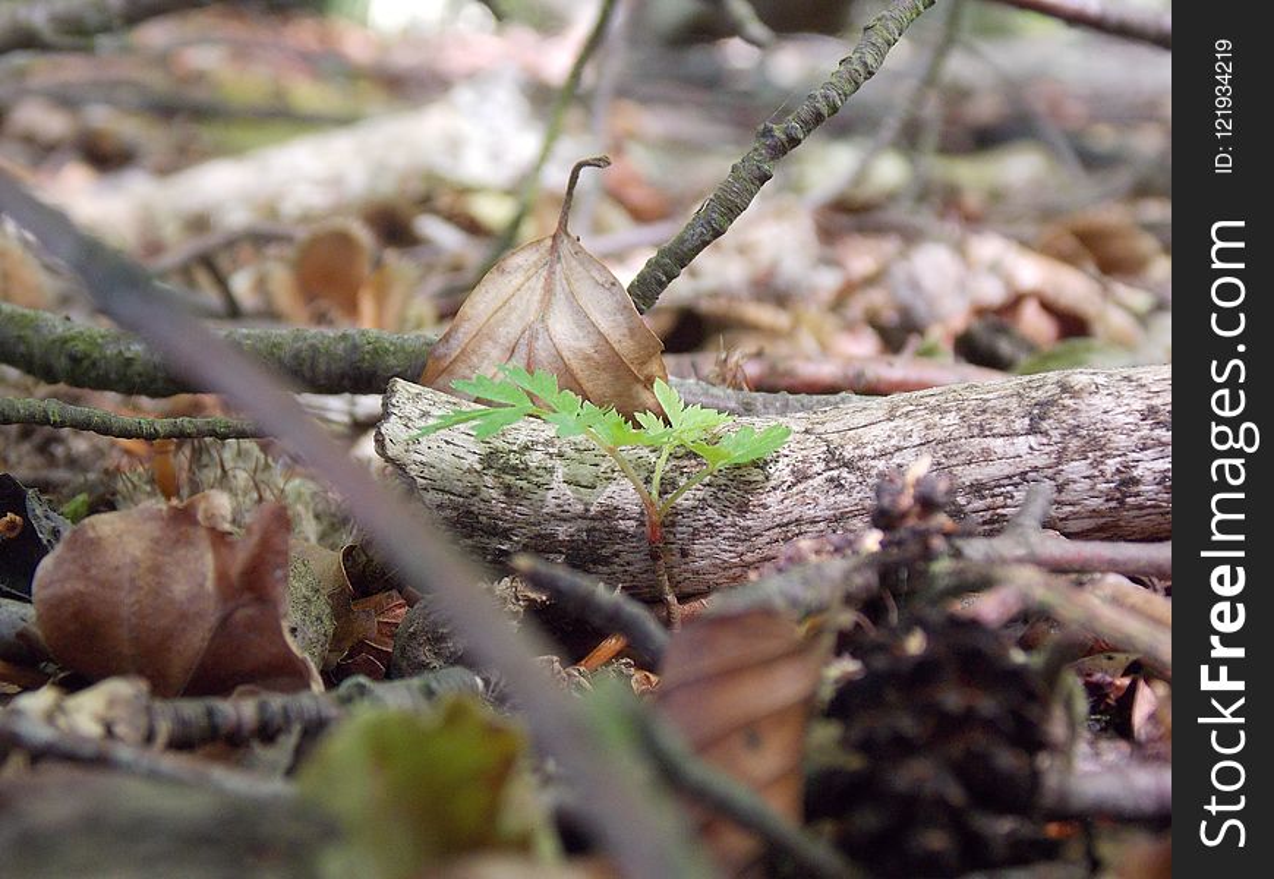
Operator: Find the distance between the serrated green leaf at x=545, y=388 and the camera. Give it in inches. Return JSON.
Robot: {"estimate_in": 14.4}
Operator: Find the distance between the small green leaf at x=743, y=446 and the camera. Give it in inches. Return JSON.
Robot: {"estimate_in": 14.3}
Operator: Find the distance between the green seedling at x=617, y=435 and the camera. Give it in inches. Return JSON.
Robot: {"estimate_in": 14.0}
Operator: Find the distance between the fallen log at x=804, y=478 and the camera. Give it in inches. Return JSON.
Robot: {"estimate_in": 15.2}
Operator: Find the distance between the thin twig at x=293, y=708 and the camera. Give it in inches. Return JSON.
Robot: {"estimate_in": 11.9}
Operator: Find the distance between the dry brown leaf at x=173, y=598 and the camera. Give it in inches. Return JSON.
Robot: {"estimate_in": 12.7}
